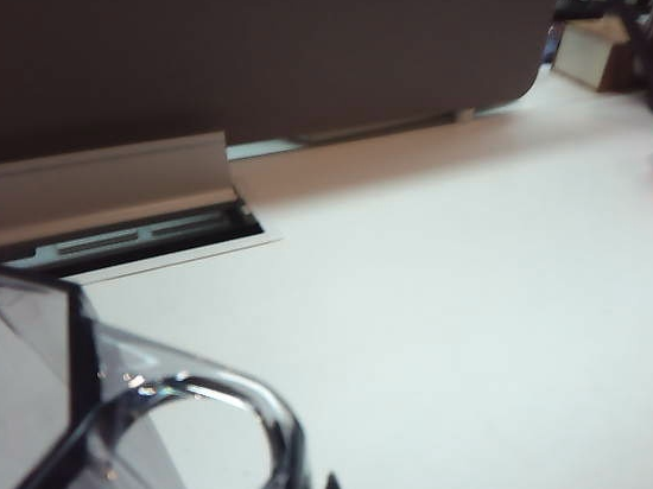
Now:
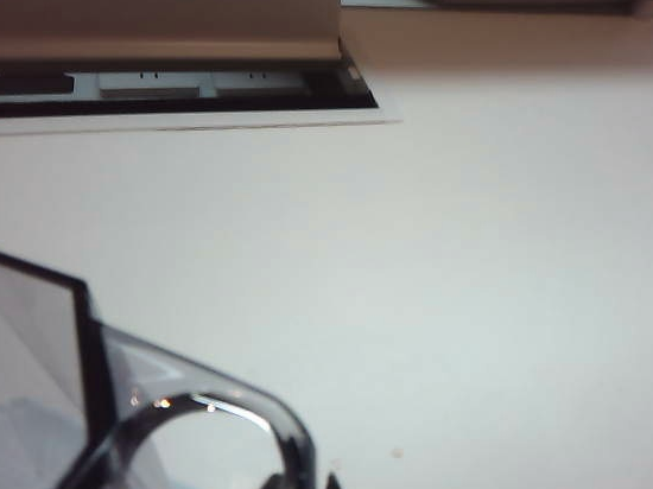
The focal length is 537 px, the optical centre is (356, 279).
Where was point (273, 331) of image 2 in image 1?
[202, 396]
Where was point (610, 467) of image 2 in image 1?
[422, 434]
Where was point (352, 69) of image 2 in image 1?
[243, 207]
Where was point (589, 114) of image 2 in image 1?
[419, 206]
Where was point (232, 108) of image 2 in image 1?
[160, 253]
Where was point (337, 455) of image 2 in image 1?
[248, 460]
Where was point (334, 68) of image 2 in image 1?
[231, 209]
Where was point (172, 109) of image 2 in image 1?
[118, 263]
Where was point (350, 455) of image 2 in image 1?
[257, 458]
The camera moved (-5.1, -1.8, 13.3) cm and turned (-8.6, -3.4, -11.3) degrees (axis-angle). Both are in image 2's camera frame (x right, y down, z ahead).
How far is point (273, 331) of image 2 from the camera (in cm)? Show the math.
In image 1: (202, 396)
Lens distortion: small
With the camera's turn undone = (202, 396) rotated by (8.6, 3.4, 11.3) degrees = (227, 285)
Shift in x = 227 - 273 = -46 px
Pixels from centre = 227 - 356 = -129 px
Depth = (focal length * move right - pixels from centre * move ahead) / shift = (537 * (-5.1) - (-129) * 13.3) / (-46) = (-2738.7 - (-1715.7)) / (-46) = -1023 / (-46) = 22.2 cm
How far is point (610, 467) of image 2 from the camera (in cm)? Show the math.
In image 1: (422, 434)
Lens distortion: small
With the camera's turn undone = (422, 434) rotated by (8.6, 3.4, 11.3) degrees = (429, 364)
Shift in x = 429 - 610 = -181 px
Pixels from centre = 429 - 356 = 73 px
Depth = (focal length * move right - pixels from centre * move ahead) / shift = (537 * (-5.1) - 73 * 13.3) / (-181) = (-2738.7 - 970.9) / (-181) = -3709.6 / (-181) = 20.5 cm
